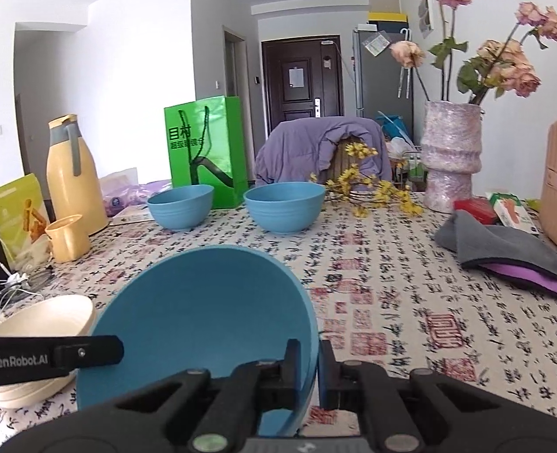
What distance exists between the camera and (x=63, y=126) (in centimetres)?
62.9

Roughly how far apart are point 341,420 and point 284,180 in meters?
1.184

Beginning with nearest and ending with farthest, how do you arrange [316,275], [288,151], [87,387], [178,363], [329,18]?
[87,387], [178,363], [316,275], [288,151], [329,18]

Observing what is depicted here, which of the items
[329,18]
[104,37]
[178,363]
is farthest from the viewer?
[329,18]

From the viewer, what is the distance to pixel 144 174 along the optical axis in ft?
10.301

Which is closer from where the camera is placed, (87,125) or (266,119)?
(87,125)

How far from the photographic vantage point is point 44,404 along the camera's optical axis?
0.227 meters

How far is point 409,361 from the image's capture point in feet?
0.843

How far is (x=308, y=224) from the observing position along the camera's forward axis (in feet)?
1.832

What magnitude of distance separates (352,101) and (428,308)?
4.700 meters

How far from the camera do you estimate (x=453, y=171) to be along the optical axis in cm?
58.0

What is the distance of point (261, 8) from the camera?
13.018ft

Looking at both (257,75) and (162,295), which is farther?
(257,75)

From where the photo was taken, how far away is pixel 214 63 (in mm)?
3102

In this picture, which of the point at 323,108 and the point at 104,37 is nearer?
the point at 104,37

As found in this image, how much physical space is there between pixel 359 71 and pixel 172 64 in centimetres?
174.7

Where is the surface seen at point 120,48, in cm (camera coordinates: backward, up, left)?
(-269.9, 186.6, 163.1)

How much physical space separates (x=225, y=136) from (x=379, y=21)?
9.401 ft

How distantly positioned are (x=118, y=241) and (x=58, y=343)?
545 millimetres

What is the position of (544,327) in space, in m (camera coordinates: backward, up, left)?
(-0.257, -0.101, -0.291)

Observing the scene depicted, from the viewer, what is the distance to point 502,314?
0.962ft

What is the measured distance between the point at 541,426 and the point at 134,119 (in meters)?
3.471

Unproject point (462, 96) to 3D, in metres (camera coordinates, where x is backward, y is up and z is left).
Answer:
(-1.443, 0.732, -0.946)
